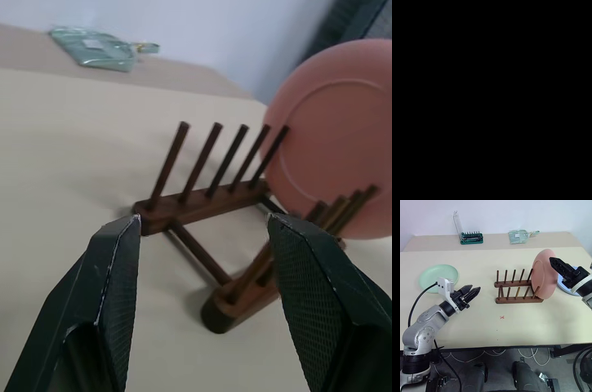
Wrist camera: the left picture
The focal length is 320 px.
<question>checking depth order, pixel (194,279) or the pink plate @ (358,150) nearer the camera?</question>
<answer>I'd say pixel (194,279).</answer>
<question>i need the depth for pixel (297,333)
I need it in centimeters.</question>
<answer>8.3 cm or so.</answer>
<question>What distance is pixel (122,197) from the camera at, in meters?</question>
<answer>Depth: 0.282 m.</answer>
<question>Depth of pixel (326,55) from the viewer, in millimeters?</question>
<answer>307 mm, roughly.</answer>
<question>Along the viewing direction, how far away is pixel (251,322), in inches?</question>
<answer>Roughly 9.0 in.</answer>
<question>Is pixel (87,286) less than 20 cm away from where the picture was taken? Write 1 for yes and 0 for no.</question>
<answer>1</answer>
